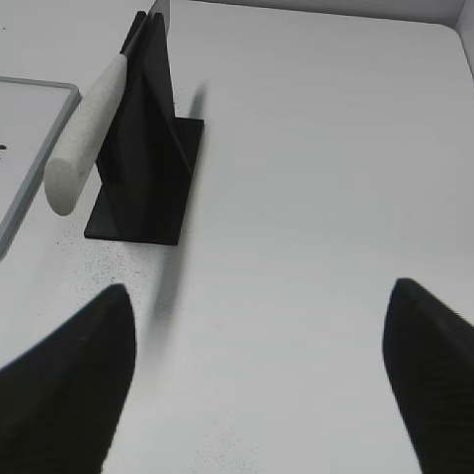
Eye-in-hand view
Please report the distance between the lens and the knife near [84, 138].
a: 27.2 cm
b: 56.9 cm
a

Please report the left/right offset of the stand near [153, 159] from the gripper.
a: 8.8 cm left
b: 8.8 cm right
a

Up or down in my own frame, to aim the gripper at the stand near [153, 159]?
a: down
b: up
a

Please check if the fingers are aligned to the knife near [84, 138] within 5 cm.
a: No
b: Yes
a

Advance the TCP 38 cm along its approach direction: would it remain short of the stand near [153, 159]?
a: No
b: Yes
a

